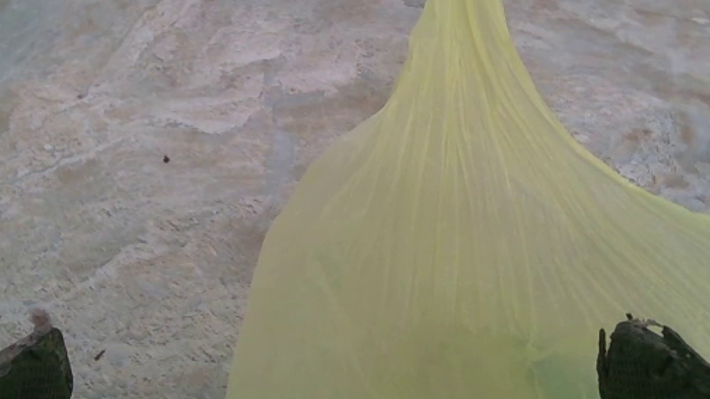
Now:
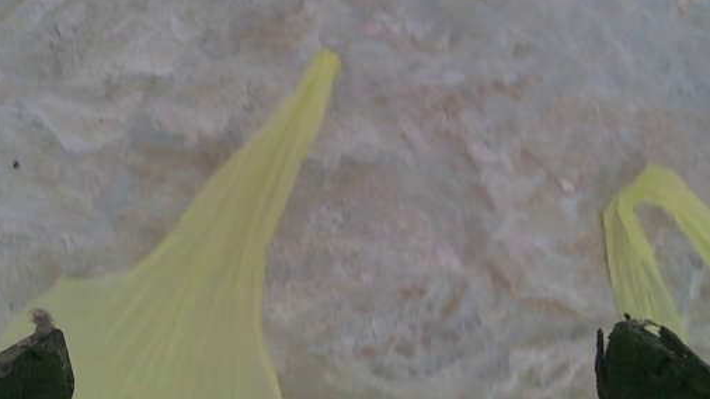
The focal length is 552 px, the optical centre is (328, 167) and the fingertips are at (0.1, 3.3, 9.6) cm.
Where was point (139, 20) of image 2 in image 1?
[229, 31]
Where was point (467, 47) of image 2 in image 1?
out of view
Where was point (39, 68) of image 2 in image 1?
[154, 86]
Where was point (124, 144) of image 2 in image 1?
[266, 112]
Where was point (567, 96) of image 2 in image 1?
out of view
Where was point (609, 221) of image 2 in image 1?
out of view
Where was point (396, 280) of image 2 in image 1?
[613, 131]
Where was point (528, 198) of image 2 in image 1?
[676, 38]
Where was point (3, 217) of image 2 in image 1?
[174, 204]
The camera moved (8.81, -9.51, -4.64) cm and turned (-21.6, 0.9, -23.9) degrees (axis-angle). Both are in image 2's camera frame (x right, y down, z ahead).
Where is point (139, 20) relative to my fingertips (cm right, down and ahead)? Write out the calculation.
Same point in image 1: (229, 31)
Lens distortion: small
Without the rotation = (229, 31) rotated by (21.6, -0.9, 23.9) degrees = (325, -260)
Parallax in y = -260 - 20 = -280 px
Pixels from centre = -260 - 167 = -427 px
Depth = (focal length * move down - pixels from centre * move ahead) / parallax = (552 * (-9.51) - (-427) * (-4.64)) / (-280) = (-5249.52 - 1981.28) / (-280) = -7230.8 / (-280) = 25.8 cm
Right of the camera = (x - centre x) * depth / focal length = (139 - 328) * 25.8 / 552 = -8.8 cm
Down from the camera = (y - centre y) * depth / focal length = (20 - 167) * 25.8 / 552 = -6.9 cm
From the fingertips = (right, down, depth) - fingertips = (-8.8, -6.9, 25.8) - (0.1, 3.3, 9.6) = (-8.9, -10.2, 16.2) cm
Between the fingers? no
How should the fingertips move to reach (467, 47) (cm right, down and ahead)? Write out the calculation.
Same point in image 1: out of view, so can't triangulate
Estimated depth ≈ 30.2 cm
Right of the camera = (x - centre x) * depth / focal length = (467 - 328) * 30.2 / 552 = 7.6 cm
Down from the camera = (y - centre y) * depth / focal length = (47 - 167) * 30.2 / 552 = -6.6 cm
From the fingertips = (right, down, depth) - fingertips = (7.6, -6.6, 30.2) - (0.1, 3.3, 9.6) = (7.5, -9.9, 20.6) cm
Between the fingers? no
